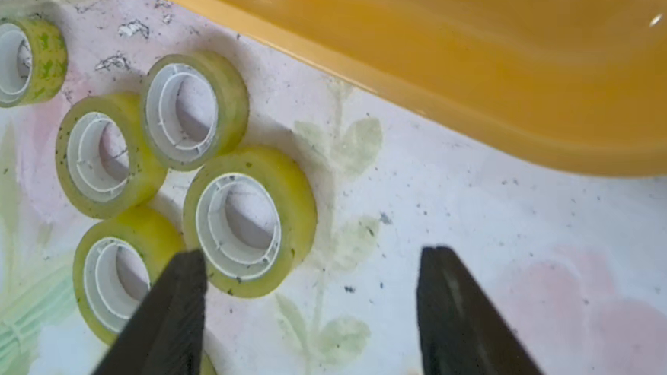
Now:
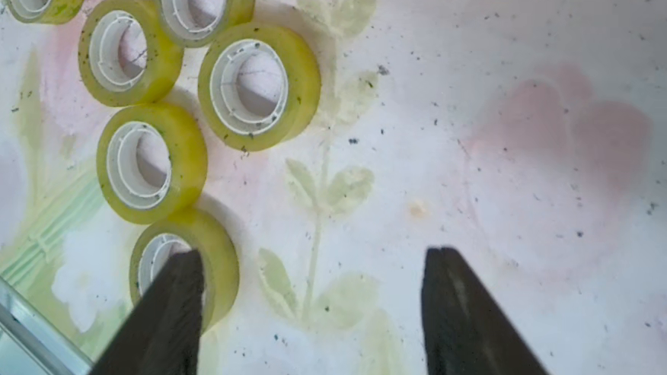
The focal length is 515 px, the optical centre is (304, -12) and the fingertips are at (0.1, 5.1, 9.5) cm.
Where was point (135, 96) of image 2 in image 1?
[115, 211]
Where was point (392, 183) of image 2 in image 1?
[389, 343]
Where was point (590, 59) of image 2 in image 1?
[617, 250]
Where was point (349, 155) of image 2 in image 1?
[344, 304]
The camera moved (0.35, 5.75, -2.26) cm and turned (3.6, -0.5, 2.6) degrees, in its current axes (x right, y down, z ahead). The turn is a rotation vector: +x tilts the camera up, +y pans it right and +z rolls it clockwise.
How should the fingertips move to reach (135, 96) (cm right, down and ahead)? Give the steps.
In image 1: (115, 211)
Lens distortion: small
Corrected for the turn = (115, 211) rotated by (-3.6, 0.5, -2.6) degrees = (126, 258)
Parallax in y = 258 - 96 = 162 px
Pixels from centre = 258 - (-12) = 270 px
Depth = (focal length * move down - pixels from centre * move ahead) / parallax = (515 * 5.75 - 270 * (-2.26)) / 162 = (2961.25 - (-610.2)) / 162 = 3571.45 / 162 = 22.0 cm
Right of the camera: about -7.3 cm
Down from the camera: about 4.3 cm
From the fingertips = (right, down, depth) - fingertips = (-7.3, 4.3, 22.0) - (0.1, 5.1, 9.5) = (-7.4, -0.8, 12.5) cm
Would the fingertips close on that exact spot? no
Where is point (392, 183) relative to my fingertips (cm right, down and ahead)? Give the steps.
In image 1: (389, 343)
Lens distortion: small
Corrected for the turn = (389, 343) rotated by (-3.6, 0.5, -2.6) degrees = (415, 389)
Parallax in y = 389 - 183 = 206 px
Pixels from centre = 389 - (-12) = 401 px
Depth = (focal length * move down - pixels from centre * move ahead) / parallax = (515 * 5.75 - 401 * (-2.26)) / 206 = (2961.25 - (-906.26)) / 206 = 3867.51 / 206 = 18.8 cm
Right of the camera: about 3.2 cm
Down from the camera: about 6.7 cm
From the fingertips = (right, down, depth) - fingertips = (3.2, 6.7, 18.8) - (0.1, 5.1, 9.5) = (3.1, 1.6, 9.3) cm
Would the fingertips close on that exact spot? no
